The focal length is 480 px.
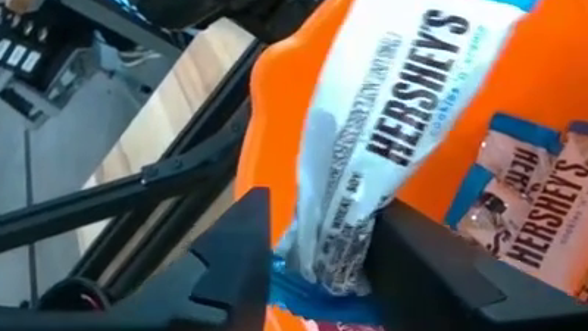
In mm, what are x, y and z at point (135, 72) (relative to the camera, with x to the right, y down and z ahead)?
(-739, -434, 2196)

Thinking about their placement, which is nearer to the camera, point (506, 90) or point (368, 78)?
point (368, 78)

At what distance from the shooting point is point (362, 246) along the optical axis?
0.092m

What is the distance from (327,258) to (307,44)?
11.5cm

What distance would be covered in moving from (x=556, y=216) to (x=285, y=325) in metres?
0.121

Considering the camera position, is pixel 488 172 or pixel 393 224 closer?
pixel 393 224

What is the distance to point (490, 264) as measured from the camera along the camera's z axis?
0.072 m

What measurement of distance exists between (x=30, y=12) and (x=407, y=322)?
159.1 cm

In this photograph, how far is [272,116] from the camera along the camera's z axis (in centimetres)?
19.3

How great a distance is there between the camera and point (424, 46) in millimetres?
76

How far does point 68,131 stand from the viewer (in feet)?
9.389

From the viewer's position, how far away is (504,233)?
8.36 inches

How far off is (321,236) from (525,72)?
0.167m

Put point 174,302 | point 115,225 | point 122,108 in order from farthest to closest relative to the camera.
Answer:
1. point 122,108
2. point 115,225
3. point 174,302

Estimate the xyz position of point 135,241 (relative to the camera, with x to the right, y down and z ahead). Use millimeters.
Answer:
(-151, 72, 457)

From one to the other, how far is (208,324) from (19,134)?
13.040 ft

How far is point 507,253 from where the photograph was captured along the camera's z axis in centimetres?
20.3

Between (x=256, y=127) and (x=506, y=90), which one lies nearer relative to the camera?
(x=256, y=127)

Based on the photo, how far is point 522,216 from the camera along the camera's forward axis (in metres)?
0.212

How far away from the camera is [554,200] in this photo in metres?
0.203

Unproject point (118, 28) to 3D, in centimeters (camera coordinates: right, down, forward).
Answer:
(-53.6, -41.8, 142.1)

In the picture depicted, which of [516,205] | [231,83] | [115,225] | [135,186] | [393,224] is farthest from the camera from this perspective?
[115,225]

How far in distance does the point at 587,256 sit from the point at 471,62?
151 millimetres
